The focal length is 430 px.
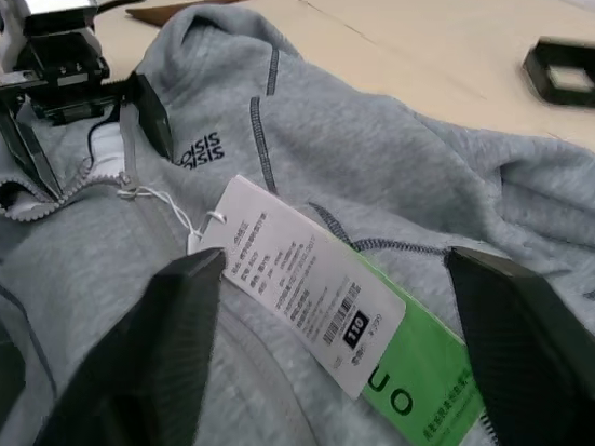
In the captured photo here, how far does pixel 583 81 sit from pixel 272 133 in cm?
34.4

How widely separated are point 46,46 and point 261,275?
21.7cm

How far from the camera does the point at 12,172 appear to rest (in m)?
0.263

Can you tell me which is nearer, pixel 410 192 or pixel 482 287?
pixel 482 287

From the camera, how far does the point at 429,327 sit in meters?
0.143

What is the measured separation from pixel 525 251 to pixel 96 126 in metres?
0.292

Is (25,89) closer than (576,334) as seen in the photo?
No

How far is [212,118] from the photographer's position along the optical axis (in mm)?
299

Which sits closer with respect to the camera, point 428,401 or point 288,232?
point 428,401

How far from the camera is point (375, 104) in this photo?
271 millimetres

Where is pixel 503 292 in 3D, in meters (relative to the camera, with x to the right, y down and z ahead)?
(0.036, 0.012, 0.073)

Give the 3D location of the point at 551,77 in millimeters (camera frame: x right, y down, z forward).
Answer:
(238, -137, 393)

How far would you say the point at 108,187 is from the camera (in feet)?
0.876

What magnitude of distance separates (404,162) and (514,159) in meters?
0.063

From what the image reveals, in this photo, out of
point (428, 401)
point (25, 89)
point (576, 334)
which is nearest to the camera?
point (576, 334)

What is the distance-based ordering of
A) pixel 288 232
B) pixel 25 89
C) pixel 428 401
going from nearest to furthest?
pixel 428 401 → pixel 288 232 → pixel 25 89

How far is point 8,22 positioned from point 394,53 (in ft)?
1.160

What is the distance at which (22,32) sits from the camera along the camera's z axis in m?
0.258

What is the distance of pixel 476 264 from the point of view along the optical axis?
0.086 meters

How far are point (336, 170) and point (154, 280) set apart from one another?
189mm

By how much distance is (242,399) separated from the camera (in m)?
0.152

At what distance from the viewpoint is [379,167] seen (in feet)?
0.813

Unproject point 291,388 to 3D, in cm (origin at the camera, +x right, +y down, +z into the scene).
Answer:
(-0.2, 6.1, 15.6)
